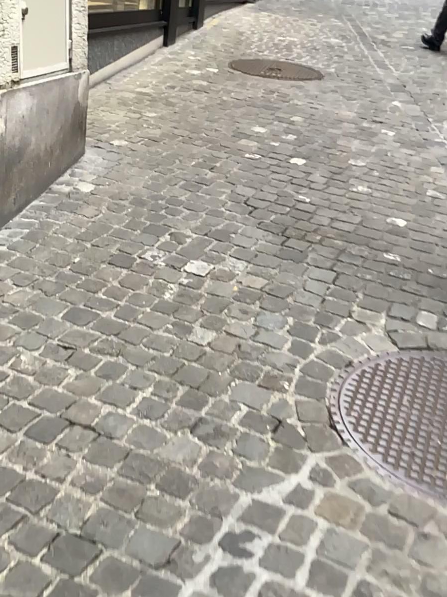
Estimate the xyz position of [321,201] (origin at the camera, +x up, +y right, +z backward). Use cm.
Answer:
(43, 44, -357)

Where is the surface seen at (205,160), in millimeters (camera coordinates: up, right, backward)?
(687, -89, -3925)

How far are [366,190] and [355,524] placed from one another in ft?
7.29

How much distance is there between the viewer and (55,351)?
92.3 inches

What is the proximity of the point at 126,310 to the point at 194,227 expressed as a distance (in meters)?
0.71

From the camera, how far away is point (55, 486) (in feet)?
6.06

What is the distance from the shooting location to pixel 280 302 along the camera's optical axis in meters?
2.71

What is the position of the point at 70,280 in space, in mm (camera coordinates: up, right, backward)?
(62, -529, -2728)

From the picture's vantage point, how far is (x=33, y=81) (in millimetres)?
3012

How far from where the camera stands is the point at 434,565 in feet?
5.74

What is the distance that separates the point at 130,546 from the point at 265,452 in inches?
18.0

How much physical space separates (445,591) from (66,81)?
8.24 feet

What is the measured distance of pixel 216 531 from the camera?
1.78m

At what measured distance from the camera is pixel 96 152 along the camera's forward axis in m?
3.88

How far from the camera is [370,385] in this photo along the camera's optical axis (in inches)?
92.6

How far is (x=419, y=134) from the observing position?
4809mm

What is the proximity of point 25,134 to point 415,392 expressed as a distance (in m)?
1.76

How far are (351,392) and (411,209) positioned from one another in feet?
5.05
